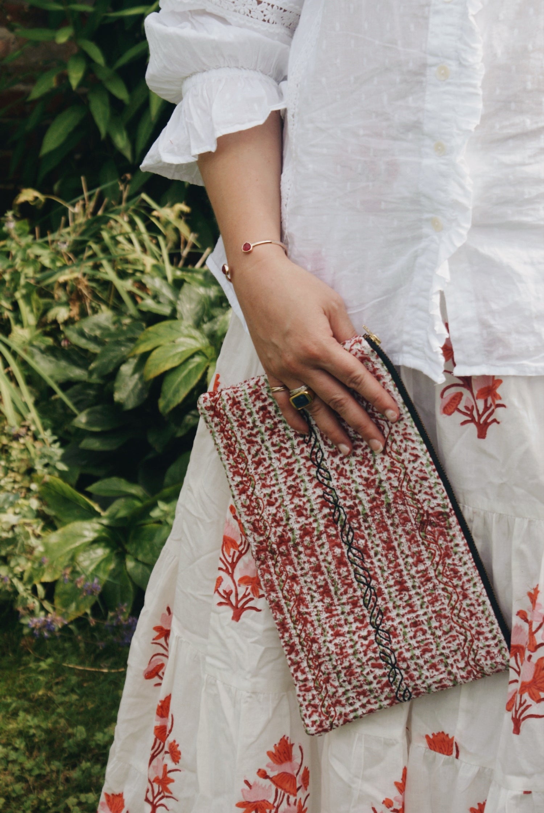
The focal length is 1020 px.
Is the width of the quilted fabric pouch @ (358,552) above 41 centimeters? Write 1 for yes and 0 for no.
0

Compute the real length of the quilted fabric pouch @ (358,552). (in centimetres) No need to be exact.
28

